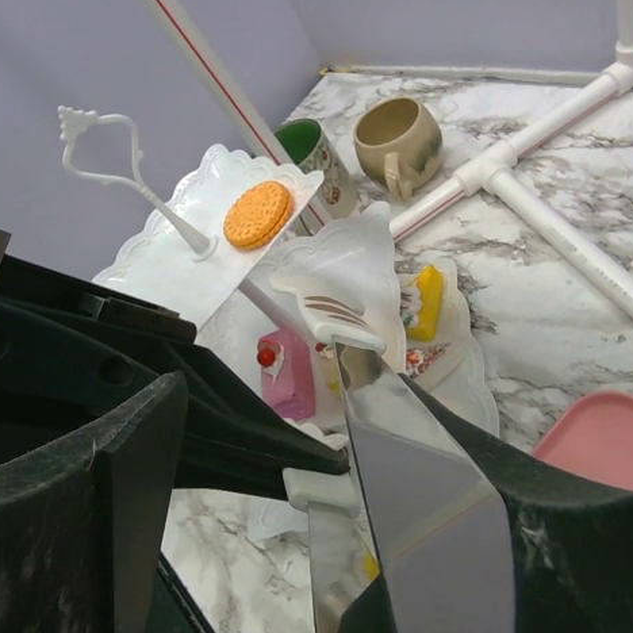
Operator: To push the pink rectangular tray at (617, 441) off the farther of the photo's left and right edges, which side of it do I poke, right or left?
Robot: Right
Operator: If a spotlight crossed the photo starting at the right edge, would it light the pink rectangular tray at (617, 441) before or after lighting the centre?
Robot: Before
